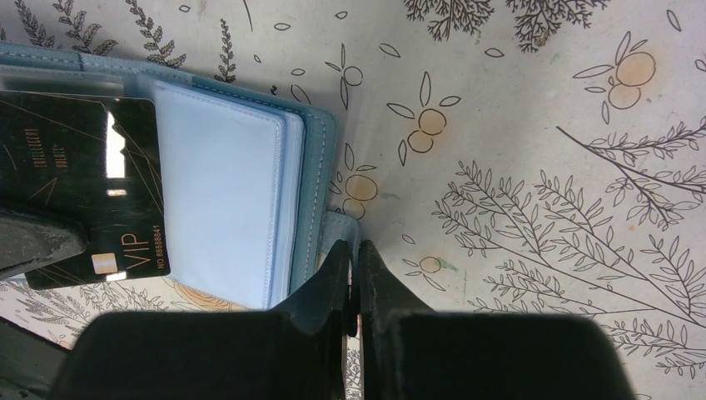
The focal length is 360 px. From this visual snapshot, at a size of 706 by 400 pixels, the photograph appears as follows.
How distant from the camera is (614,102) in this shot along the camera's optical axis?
111 mm

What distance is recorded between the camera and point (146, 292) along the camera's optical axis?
7.65 inches

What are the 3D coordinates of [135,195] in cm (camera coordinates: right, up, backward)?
(-9.0, 0.4, -14.6)

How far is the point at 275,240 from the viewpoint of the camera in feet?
0.464

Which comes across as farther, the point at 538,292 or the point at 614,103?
the point at 538,292

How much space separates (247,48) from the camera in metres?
0.128

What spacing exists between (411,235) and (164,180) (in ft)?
0.335

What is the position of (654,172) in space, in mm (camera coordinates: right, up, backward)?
(97, 10, -116)

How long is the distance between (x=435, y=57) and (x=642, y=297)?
118 mm

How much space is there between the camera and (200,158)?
135mm

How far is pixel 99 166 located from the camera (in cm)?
13.6

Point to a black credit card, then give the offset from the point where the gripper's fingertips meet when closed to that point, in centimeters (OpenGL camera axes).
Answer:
(84, 184), offset (-10.4, 2.6, 1.1)

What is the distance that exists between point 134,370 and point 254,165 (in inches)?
4.11

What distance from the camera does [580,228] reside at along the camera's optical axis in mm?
129

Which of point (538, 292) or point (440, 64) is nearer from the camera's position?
point (440, 64)

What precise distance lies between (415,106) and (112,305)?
20.2cm

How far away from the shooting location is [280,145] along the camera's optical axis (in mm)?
124
